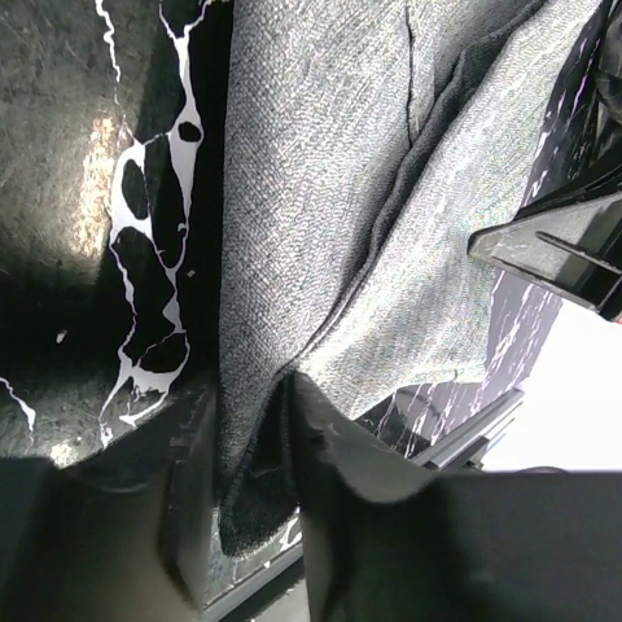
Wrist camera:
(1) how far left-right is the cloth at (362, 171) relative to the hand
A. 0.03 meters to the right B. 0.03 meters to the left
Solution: A
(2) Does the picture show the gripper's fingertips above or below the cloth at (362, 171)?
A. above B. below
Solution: B
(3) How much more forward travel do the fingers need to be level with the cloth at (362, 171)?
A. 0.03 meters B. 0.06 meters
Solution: B
